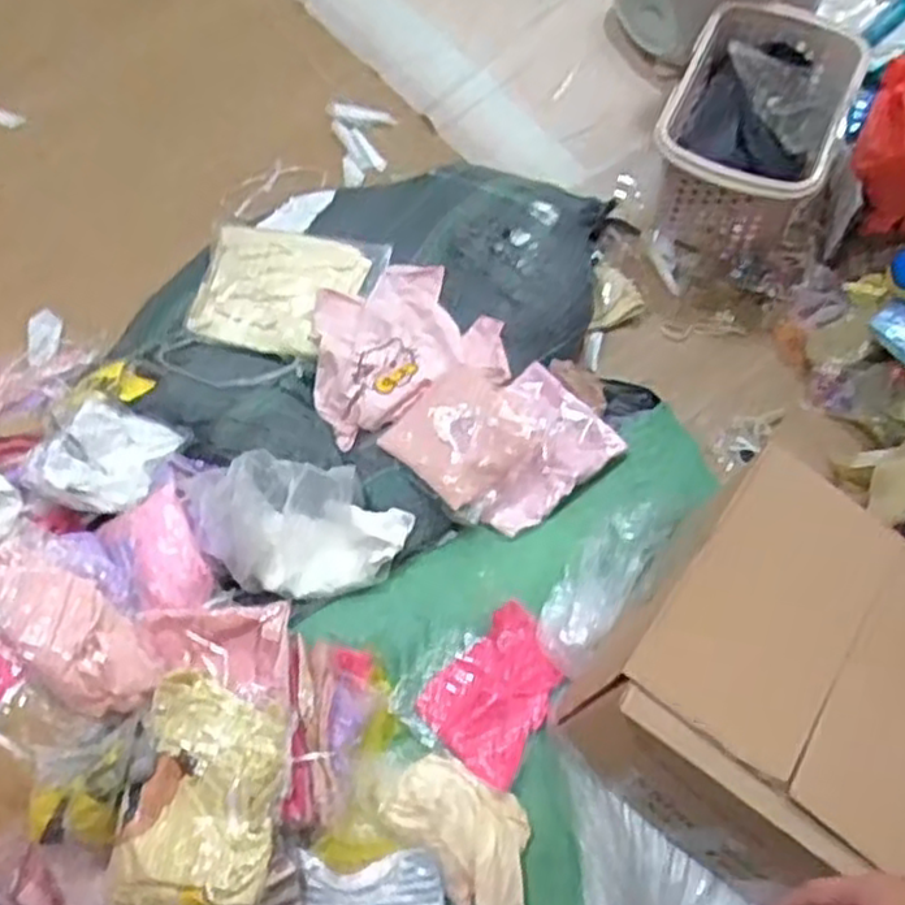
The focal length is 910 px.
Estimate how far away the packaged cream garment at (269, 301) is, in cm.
158.4
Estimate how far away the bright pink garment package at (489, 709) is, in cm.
124.9
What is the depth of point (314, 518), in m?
1.274
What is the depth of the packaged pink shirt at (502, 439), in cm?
143.1
